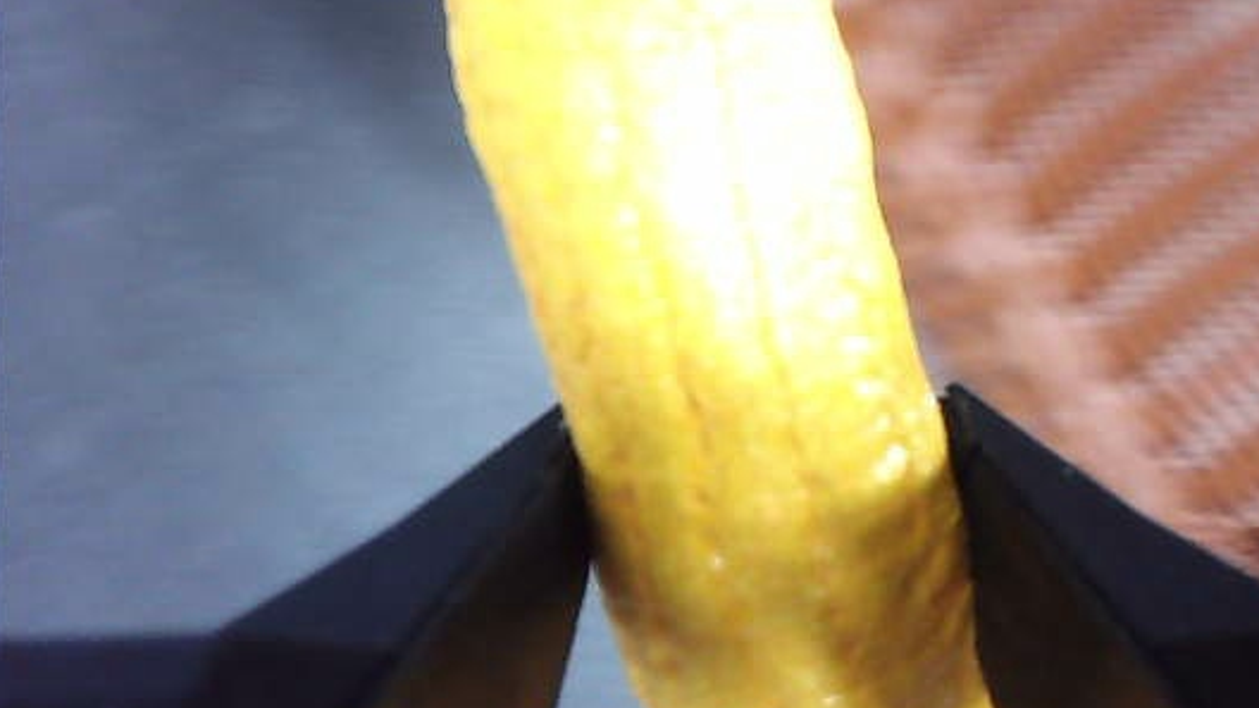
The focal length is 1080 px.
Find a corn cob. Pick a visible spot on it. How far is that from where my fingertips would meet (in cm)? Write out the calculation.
Where the fingertips would meet: at (770, 422), depth ~ 13.3 cm
Corn cob: at (706, 230), depth ~ 12.1 cm
Ahead = object depth - fingertip depth = 12.1 - 13.3 = -1.2 cm
Right of the fingertips ~ -0.7 cm
Down from the fingertips ~ -2.4 cm
Straight-line distance = sqrt(ahead**2 + right**2 + down**2) = sqrt((-1.2)**2 + (-0.7)**2 + (-2.4)**2) = 2.8 cm
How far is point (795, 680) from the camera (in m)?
0.131
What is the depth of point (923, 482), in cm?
13.5
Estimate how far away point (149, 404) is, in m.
0.324
